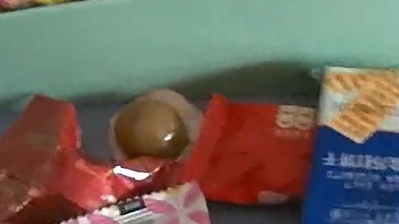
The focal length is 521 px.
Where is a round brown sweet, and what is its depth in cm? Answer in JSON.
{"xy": [151, 131], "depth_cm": 20.5}
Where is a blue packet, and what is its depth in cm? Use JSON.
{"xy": [376, 188], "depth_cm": 14.5}
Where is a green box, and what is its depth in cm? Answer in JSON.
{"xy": [179, 40], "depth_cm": 19.6}
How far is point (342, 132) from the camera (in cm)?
16.0
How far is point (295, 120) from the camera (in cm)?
18.3
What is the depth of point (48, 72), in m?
0.220
